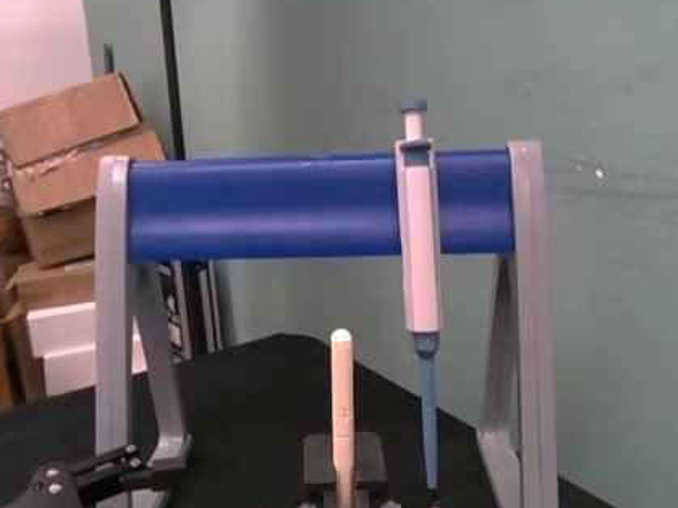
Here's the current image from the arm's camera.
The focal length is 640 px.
Query: distance from camera to the spot at pixel (141, 57)? (Unit: meters) Just the number.
Result: 1.92
Query: Find the depth of the spot at pixel (355, 314). (Unit: meters) Just the number.
Result: 1.23
Query: If I'm looking through this camera, how far away is the spot at pixel (491, 414)? (Unit: meters) Just the number.
Result: 0.55
Query: Straight-line distance, the spot at pixel (7, 4) to the spot at pixel (355, 314)? (Unit: meters) Just the number.
Result: 1.87
Query: What's the z-distance of the spot at pixel (7, 4) from the camera? (Unit: meters) Just the number.
Result: 2.19
Query: Out of the spot at pixel (89, 20) and the spot at pixel (424, 157), which one is the farther away?
Result: spot at pixel (89, 20)
Query: Can you tell how far the spot at pixel (546, 439) is from the camera? (Unit: meters) Just the number.
Result: 0.41
